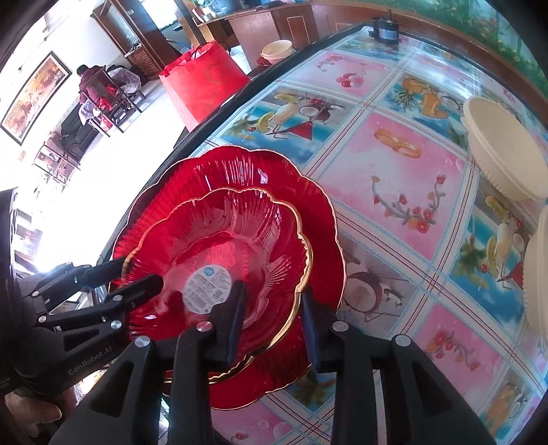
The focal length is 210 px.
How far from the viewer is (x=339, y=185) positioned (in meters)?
0.175

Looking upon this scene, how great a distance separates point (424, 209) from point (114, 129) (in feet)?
11.699

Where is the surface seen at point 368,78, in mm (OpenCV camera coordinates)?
(137, -217, 218)

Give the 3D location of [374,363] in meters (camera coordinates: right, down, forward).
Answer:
(0.039, 0.050, 0.063)

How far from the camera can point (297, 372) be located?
9.7cm

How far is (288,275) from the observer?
13.5 cm

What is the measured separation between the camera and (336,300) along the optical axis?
11.0cm

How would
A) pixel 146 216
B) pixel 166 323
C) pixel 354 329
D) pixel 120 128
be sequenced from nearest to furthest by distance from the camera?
pixel 354 329, pixel 166 323, pixel 146 216, pixel 120 128

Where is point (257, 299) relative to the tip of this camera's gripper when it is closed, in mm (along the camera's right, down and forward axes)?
(-11, 11, 14)

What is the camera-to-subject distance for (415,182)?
0.155 metres

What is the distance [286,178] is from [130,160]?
7.191ft

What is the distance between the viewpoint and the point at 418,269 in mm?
132

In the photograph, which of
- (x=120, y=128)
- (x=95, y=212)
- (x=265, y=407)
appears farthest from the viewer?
(x=120, y=128)

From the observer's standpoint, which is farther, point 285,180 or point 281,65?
point 281,65

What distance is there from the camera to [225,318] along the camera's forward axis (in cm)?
8.6

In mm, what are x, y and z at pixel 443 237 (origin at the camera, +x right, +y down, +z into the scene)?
(142, 5, 132)

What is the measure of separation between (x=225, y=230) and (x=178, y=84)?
0.471 m

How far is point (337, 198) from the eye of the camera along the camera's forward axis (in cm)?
17.1

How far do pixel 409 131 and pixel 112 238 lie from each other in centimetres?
39.3

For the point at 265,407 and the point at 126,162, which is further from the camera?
the point at 126,162

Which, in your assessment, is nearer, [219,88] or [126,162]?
[219,88]

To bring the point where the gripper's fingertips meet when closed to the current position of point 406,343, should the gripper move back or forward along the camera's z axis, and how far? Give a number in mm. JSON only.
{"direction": "back", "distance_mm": 67}

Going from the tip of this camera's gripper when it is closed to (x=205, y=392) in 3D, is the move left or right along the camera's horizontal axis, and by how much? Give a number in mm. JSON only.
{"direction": "left", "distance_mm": 21}

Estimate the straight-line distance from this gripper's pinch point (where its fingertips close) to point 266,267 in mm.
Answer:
24

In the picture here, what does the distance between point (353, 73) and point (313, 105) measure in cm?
10.6

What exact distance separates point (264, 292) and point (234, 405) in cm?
8.1

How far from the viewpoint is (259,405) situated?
12.5 centimetres
